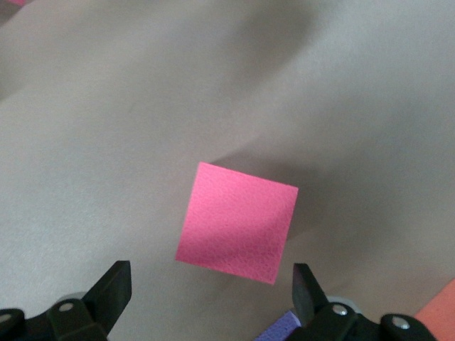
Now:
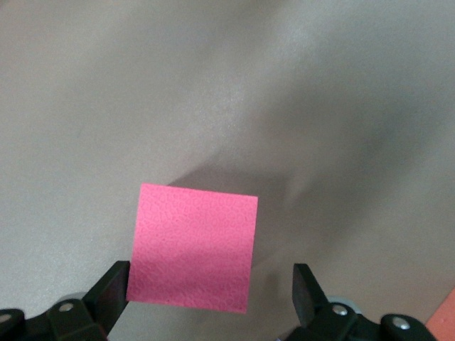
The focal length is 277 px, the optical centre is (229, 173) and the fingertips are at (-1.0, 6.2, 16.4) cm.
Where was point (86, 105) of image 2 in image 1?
[137, 84]
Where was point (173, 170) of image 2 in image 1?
[214, 151]
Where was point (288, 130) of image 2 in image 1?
[320, 126]
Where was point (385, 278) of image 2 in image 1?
[390, 269]
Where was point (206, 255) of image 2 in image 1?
[247, 231]
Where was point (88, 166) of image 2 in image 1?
[137, 140]
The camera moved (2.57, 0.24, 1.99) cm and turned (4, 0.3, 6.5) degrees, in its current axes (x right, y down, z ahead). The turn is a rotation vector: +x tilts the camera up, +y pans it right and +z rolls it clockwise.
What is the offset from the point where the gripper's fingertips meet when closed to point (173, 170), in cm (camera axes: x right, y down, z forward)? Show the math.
Same point in image 1: (214, 151)
Lens distortion: small
Corrected for the turn = (214, 151) rotated by (-4, -0.3, -6.5) degrees = (211, 172)
Parallax in x = 211 - 173 = 38 px
Pixels from centre = 211 - 229 = -18 px
Depth = (focal length * move right - pixels from centre * move ahead) / parallax = (277 * 2.57 - (-18) * 1.99) / 38 = (711.89 - (-35.82)) / 38 = 747.71 / 38 = 19.7 cm
Right of the camera = (x - centre x) * depth / focal length = (173 - 229) * 19.7 / 277 = -4.0 cm
Down from the camera = (y - centre y) * depth / focal length = (170 - 173) * 19.7 / 277 = -0.2 cm
Offset = (right, down, depth) - fingertips = (-4.0, -0.2, 19.7) - (-1.0, 6.2, 16.4) = (-3.0, -6.4, 3.3) cm
Between the fingers? no
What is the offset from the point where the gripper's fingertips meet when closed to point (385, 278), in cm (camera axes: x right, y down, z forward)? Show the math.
Same point in image 1: (390, 269)
Lens distortion: small
Corrected for the turn = (390, 269) rotated by (-4, -0.3, -6.5) degrees = (403, 271)
Parallax in x = 403 - 385 = 18 px
Pixels from centre = 403 - 229 = 174 px
Depth = (focal length * move right - pixels from centre * move ahead) / parallax = (277 * 2.57 - 174 * 1.99) / 18 = (711.89 - 346.26) / 18 = 365.63 / 18 = 20.3 cm
Right of the camera: about 11.6 cm
Down from the camera: about 7.8 cm
Offset = (right, down, depth) - fingertips = (11.6, 7.8, 20.3) - (-1.0, 6.2, 16.4) = (12.6, 1.6, 3.9) cm
Between the fingers? no
